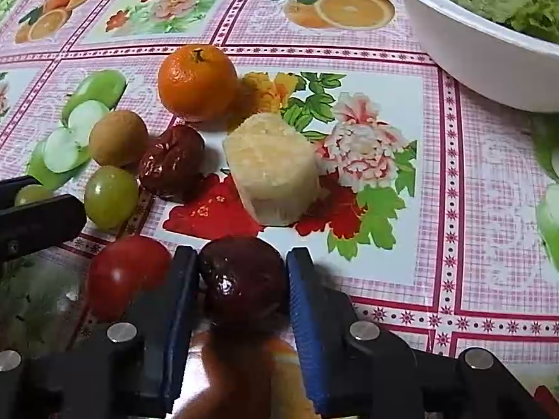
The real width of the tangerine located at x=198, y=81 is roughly 3.5 centimeters.
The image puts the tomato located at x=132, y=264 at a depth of 11.7 centimeters.
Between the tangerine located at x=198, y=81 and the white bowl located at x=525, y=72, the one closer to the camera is the white bowl.
